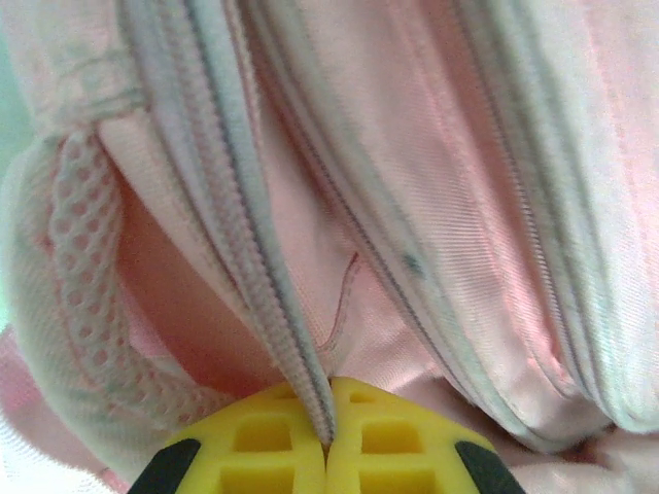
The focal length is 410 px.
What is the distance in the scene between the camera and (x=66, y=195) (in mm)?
67

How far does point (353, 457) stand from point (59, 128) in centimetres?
7.0

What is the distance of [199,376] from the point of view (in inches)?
3.62

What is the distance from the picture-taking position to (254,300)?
0.07 metres

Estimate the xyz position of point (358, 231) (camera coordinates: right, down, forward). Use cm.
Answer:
(0.7, -0.4, 8.3)

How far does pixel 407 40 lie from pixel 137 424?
0.290 ft

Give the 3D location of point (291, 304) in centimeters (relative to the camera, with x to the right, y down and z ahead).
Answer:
(-0.5, 0.9, 6.9)

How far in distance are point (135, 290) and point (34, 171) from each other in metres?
0.03

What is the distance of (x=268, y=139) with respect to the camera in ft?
0.25

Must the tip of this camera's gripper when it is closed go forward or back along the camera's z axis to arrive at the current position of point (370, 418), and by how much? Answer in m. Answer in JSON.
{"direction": "back", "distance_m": 0.022}

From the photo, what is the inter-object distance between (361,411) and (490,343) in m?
0.04

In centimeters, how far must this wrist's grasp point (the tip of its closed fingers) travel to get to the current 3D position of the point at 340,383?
1.0

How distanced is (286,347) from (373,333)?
0.106 ft

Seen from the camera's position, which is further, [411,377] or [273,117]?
[411,377]

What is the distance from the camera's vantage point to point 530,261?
0.09 meters

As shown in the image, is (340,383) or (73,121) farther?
(340,383)

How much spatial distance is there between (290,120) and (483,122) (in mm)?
37

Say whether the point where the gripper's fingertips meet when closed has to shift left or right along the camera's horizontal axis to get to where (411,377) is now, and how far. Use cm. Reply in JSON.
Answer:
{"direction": "right", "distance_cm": 2.2}

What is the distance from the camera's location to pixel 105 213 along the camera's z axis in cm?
7.1

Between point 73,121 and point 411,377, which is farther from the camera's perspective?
point 411,377

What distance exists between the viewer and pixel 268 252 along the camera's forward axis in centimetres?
6.8

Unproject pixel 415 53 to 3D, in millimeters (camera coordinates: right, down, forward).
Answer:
(17, -36, 73)

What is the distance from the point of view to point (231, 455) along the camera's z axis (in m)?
0.06

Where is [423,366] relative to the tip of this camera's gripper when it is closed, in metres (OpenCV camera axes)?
(0.025, -0.004, 0.010)

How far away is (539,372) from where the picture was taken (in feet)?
0.35
